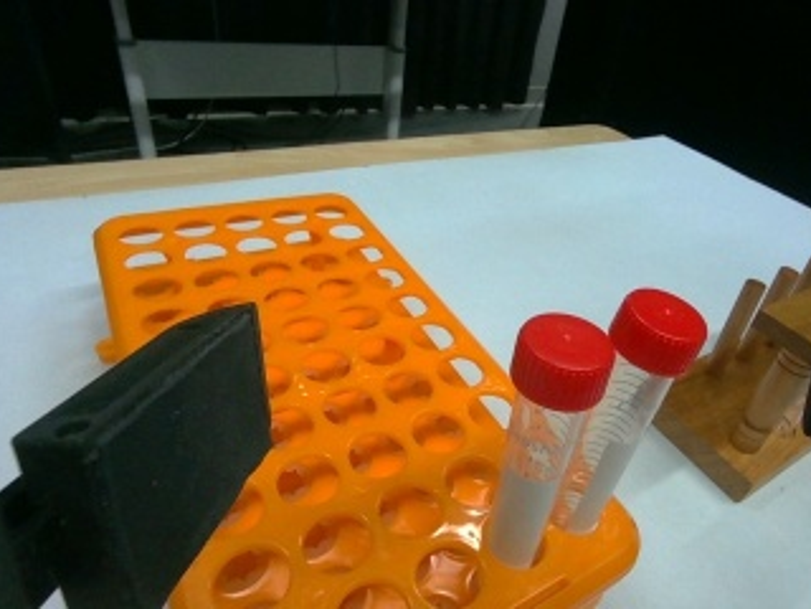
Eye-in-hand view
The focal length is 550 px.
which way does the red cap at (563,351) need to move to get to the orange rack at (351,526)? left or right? left
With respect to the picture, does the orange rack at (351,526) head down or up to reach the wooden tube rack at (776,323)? up
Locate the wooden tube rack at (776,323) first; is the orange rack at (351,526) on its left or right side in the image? left
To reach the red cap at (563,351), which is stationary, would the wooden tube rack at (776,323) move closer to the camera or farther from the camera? closer
